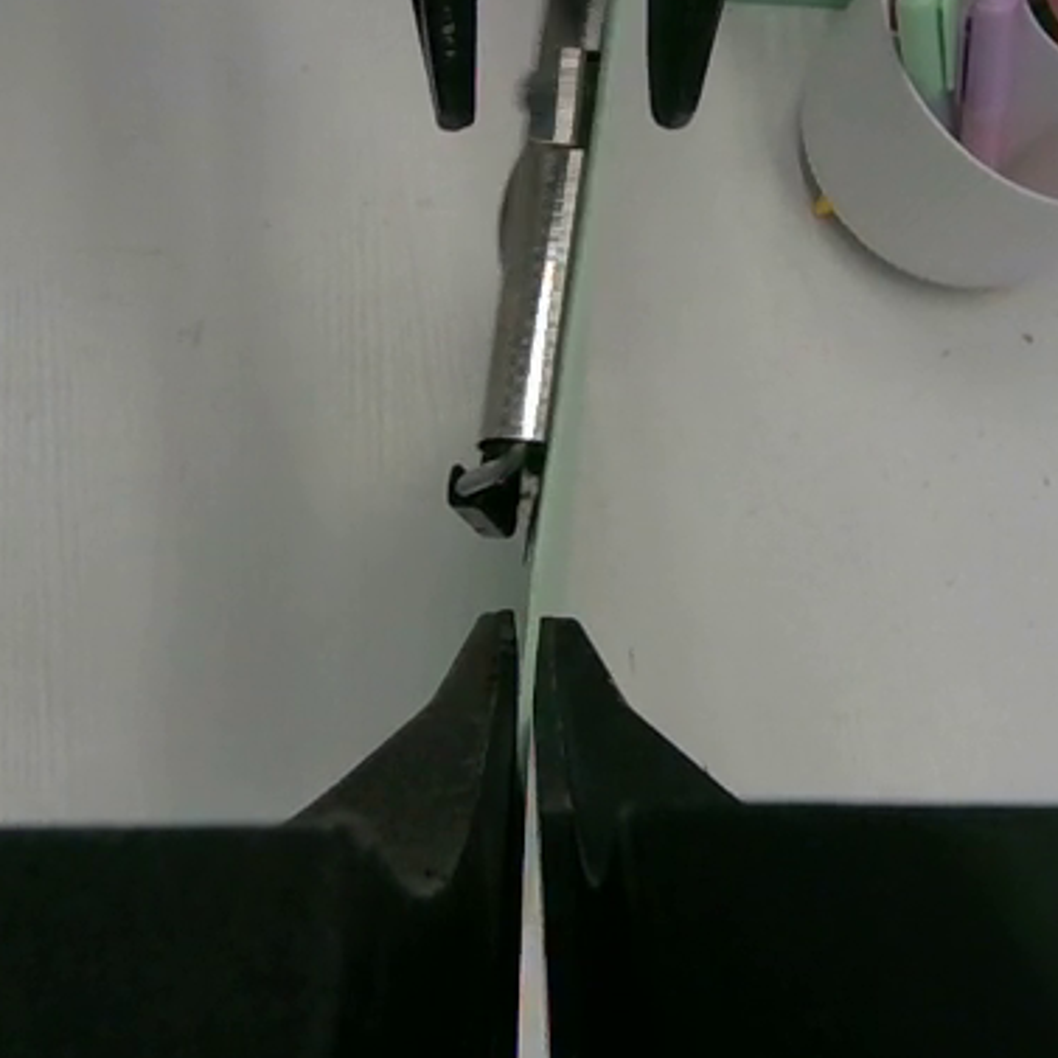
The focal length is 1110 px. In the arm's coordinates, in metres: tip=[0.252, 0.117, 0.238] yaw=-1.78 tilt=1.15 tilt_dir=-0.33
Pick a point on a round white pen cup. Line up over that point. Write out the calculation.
Round white pen cup: at (961, 166)
Going straight down, the gripper lands at: (344, 755)
Gap right in the picture ≈ 0.216 m
Gap up in the picture ≈ 0.211 m
Picture right, in the arm's axes = (cos(yaw), sin(yaw)) = (cos(-1.78), sin(-1.78)) = (-0.208, -0.978)
Picture up, in the arm's axes = (-sin(yaw), cos(yaw)) = (0.978, -0.208)
Move = gap right · picture right + gap up · picture up = 0.216 · (-0.208, -0.978) + 0.211 · (0.978, -0.208) = (0.161, -0.255) m
Goal = tip + move = (0.252, 0.117) + (0.161, -0.255) = (0.413, -0.138) m
Distance to move = √(0.161² + (-0.255)²) = 0.302 m
Already lined up (within 0.02 m)? 0.302 ≥ 0.02, so no
